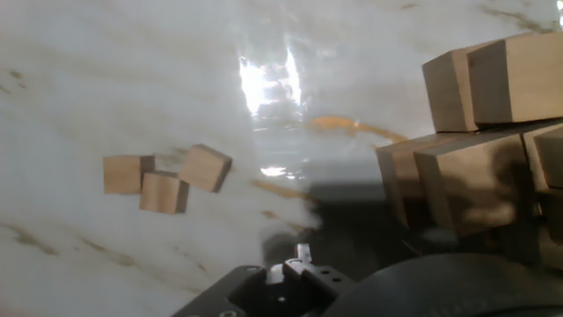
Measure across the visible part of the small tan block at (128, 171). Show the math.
Actual span ≈ 3.0 cm
Opposite edges: (128, 156), (128, 193)
Span in pixels = 193 - 156 = 37 px
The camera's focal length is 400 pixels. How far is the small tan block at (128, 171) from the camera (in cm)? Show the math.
Depth = focal length * actual span / span in pixels = 400 * 3.0 / 37 = 32.4 cm
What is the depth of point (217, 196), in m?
0.348
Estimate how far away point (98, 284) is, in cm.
35.6
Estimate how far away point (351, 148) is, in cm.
34.2
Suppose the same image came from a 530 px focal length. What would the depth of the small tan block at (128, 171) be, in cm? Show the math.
Depth = focal length * actual span / span in pixels = 530 * 3.0 / 37 = 43.0 cm
